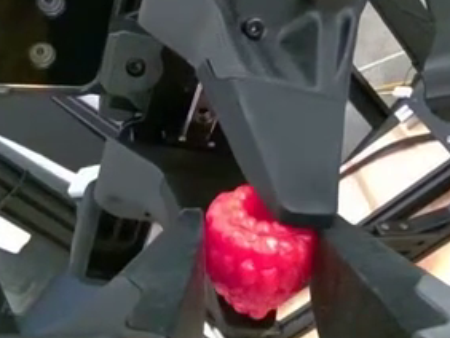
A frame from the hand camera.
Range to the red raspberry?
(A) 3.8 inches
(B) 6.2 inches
A
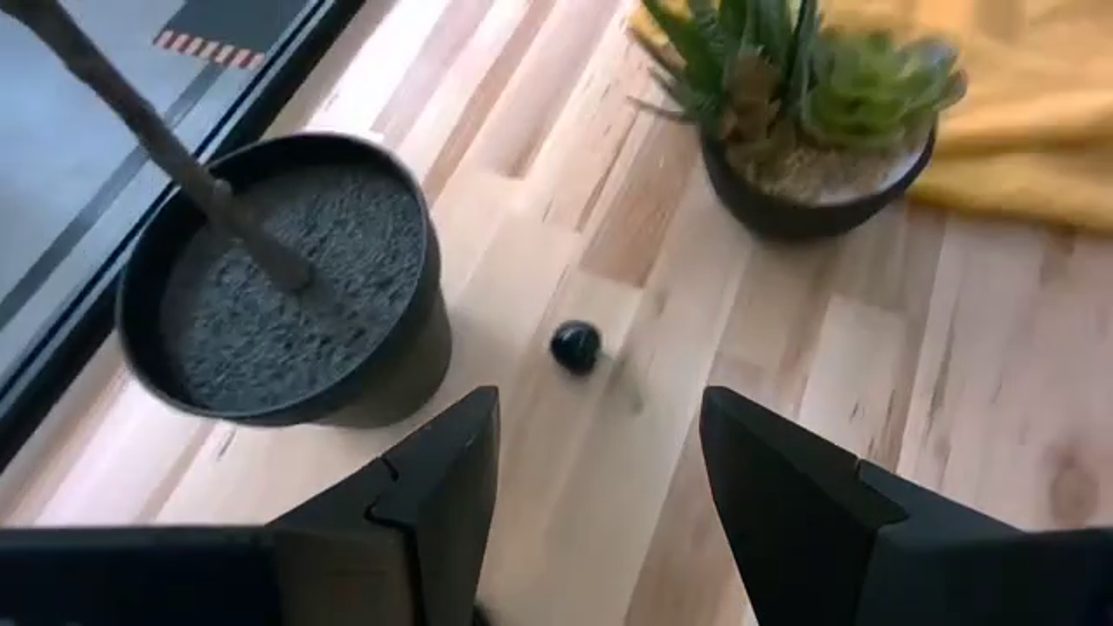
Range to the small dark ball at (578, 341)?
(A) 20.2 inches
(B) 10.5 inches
B
